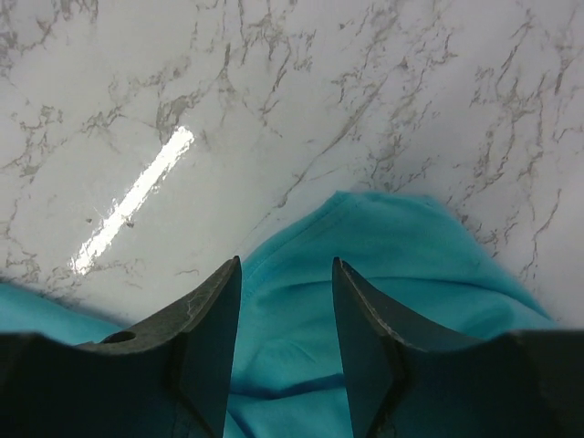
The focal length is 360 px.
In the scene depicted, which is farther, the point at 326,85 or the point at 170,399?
the point at 326,85

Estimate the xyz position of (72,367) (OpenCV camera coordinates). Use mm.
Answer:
(-25, 17, 41)

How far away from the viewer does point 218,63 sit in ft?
0.593

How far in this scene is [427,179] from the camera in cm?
18.8

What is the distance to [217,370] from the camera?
10.1 centimetres

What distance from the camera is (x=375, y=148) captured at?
7.34 inches

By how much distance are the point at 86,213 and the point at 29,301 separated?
0.059 metres

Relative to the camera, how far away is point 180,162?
188mm

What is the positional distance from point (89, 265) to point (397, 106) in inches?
7.34

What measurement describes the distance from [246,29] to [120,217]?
0.118m

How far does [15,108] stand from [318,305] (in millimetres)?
187

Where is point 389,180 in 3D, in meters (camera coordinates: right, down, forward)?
(0.052, -0.021, 0.189)

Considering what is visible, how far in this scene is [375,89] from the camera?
0.598 feet

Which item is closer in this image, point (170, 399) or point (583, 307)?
point (170, 399)

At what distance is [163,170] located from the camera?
189 millimetres

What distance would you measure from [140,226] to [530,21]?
0.227 meters

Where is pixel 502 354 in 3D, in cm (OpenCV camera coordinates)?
(2.2, 1.4, 3.6)

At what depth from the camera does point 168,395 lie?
6.2 cm

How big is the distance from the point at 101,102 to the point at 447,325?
202mm

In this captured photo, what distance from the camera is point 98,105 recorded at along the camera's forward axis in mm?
184

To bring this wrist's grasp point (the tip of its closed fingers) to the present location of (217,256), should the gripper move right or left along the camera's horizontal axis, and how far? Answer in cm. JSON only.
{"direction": "left", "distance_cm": 3.8}

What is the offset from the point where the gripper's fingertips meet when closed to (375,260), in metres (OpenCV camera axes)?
(0.043, -0.001, 0.022)

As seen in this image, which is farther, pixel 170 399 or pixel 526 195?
pixel 526 195

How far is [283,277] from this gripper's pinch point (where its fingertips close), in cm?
2.9

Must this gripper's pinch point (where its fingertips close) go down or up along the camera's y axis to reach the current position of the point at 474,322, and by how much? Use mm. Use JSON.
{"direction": "down", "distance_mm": 25}
